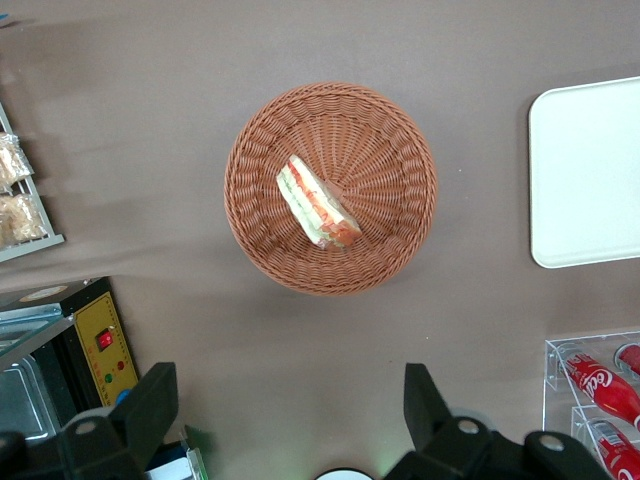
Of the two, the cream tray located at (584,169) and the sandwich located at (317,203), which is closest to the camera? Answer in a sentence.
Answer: It's the sandwich.
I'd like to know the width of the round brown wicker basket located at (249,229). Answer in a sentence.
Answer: That'd be about 291 millimeters.
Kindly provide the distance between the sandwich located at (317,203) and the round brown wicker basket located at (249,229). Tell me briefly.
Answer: Estimated: 129 millimeters.
